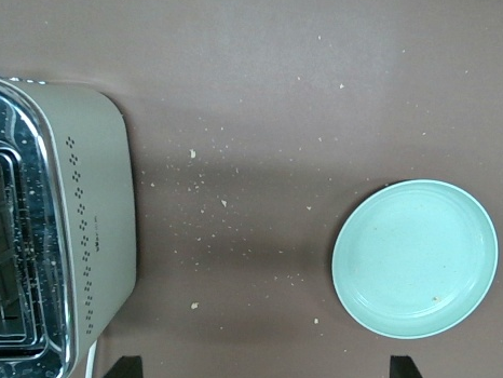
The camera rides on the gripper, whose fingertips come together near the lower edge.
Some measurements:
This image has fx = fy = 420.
For a straight-on approach to the toaster at (37, 229), shift the end effector 6.8 inches left and 1.4 inches up.
To be level with the mint-green plate at (416, 257), the gripper must still advance 13.6 inches.
The axial distance from the jaws to the toaster at (37, 229) is 5.2 inches.
To bring the tool in line with the mint-green plate at (416, 257), nudge it right.
